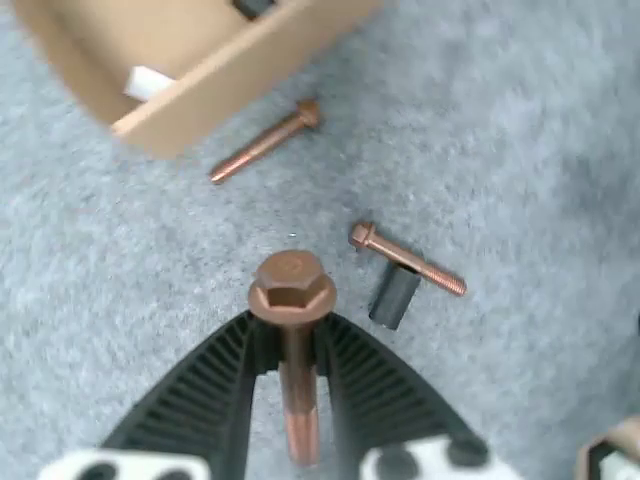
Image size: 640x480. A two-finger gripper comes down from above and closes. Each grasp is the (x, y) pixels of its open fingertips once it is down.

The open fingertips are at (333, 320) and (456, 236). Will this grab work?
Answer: No

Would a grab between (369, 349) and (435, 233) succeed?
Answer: Yes

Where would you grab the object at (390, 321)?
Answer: [[361, 333], [423, 237]]

